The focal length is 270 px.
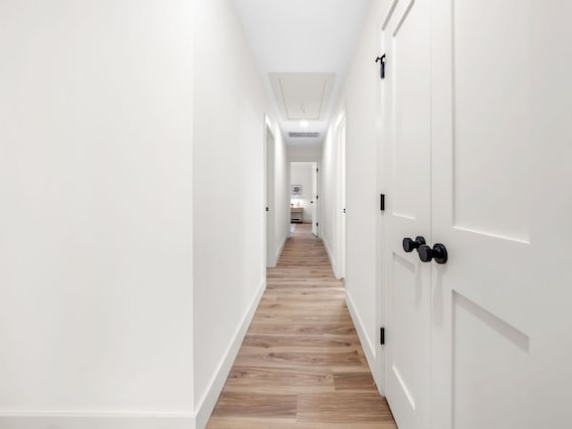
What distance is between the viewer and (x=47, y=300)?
4.08ft

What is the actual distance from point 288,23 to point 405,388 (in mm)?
2395

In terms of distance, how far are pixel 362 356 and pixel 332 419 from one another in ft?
1.89

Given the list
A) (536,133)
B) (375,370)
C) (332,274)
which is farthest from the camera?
(332,274)

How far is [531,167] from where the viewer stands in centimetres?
52

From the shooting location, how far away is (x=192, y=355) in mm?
1203

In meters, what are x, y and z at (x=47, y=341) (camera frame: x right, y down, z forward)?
(-1.04, 0.55, 1.25)

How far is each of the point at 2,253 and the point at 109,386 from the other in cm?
74

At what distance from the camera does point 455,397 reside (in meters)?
0.78

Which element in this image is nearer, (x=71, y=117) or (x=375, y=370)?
(x=71, y=117)

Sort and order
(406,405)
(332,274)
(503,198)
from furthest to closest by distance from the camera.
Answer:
(332,274)
(406,405)
(503,198)

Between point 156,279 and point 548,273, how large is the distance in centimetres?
128

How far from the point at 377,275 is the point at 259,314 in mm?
1343

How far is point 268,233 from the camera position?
431 centimetres

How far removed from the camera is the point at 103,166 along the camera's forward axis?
1209 millimetres

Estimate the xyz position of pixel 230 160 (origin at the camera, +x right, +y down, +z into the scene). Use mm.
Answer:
(-351, -348, 1776)

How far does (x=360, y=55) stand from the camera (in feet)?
6.56

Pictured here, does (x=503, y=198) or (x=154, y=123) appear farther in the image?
(x=154, y=123)

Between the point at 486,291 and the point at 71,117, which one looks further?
the point at 71,117

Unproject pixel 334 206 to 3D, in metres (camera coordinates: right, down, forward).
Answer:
(0.76, -0.12, 4.21)

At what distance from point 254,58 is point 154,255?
2.11 meters

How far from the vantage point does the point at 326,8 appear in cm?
186

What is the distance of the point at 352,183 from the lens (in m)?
2.38
